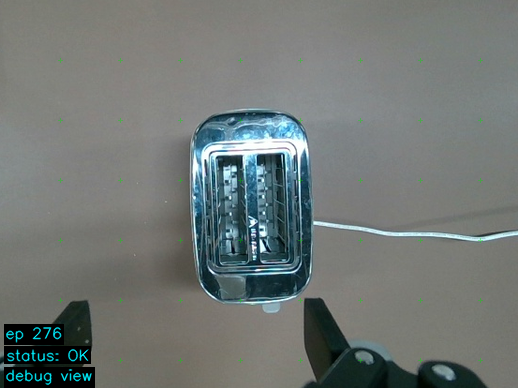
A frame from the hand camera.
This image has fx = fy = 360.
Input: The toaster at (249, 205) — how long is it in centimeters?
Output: 24.6 cm
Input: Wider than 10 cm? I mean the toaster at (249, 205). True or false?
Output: true
